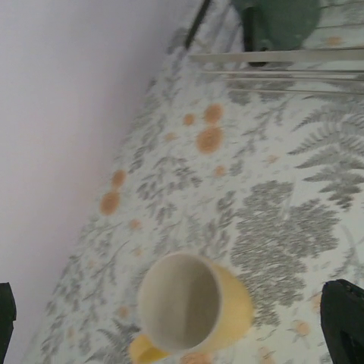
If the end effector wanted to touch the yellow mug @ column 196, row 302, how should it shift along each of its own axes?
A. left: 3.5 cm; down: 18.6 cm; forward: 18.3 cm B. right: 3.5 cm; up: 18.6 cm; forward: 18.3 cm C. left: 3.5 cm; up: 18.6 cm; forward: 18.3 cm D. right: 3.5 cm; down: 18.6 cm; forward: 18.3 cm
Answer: D
